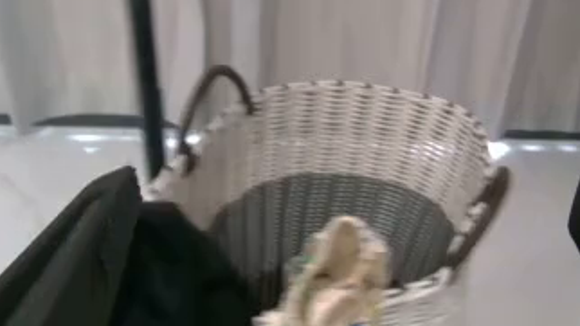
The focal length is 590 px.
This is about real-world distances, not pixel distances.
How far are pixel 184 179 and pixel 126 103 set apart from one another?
955mm

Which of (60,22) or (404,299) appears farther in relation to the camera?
(60,22)

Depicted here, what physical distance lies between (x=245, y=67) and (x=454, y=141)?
69.8cm

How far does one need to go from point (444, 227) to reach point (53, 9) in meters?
1.07

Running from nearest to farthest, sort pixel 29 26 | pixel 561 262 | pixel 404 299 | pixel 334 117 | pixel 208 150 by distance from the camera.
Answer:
1. pixel 404 299
2. pixel 208 150
3. pixel 334 117
4. pixel 561 262
5. pixel 29 26

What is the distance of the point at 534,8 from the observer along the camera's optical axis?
1400mm

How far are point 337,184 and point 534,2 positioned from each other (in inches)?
33.51

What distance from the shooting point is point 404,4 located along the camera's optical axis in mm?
1414

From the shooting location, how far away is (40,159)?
136.9cm

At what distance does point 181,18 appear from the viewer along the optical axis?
4.545 feet

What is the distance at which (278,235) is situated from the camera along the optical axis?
862mm

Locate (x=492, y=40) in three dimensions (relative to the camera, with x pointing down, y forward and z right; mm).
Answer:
(-300, 1434, 500)

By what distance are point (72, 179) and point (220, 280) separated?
3.127 ft

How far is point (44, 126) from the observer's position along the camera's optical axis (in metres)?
1.48

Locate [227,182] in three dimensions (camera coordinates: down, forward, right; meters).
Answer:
(0.026, 0.733, -0.076)

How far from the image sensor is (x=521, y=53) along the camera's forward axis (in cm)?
144.2

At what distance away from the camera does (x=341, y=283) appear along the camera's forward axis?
0.39 meters

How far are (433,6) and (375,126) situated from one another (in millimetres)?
698

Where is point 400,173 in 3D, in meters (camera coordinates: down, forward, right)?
(0.016, 0.841, 0.161)

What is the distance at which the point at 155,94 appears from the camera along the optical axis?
24.71 inches

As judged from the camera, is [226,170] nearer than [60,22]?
Yes

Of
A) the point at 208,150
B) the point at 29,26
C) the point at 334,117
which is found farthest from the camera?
the point at 29,26

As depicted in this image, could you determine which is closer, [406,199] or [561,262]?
[406,199]
